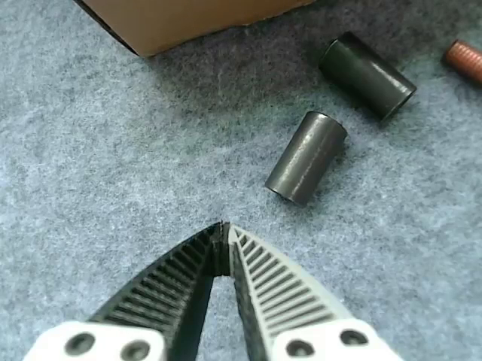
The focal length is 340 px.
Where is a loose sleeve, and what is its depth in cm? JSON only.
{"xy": [307, 156], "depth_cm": 12.2}
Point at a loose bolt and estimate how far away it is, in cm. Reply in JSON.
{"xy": [464, 58], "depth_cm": 12.1}
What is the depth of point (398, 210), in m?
0.128
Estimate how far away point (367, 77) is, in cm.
12.1
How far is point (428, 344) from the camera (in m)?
0.124
